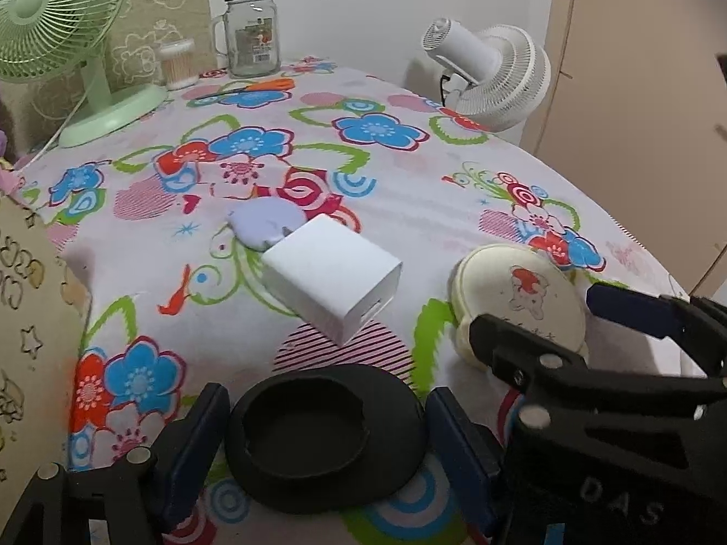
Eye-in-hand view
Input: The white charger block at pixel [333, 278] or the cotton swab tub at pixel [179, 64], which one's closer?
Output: The white charger block.
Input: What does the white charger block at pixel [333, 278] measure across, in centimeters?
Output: Roughly 5.1 centimeters.
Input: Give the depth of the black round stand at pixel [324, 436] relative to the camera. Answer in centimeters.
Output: Roughly 10.6 centimeters.
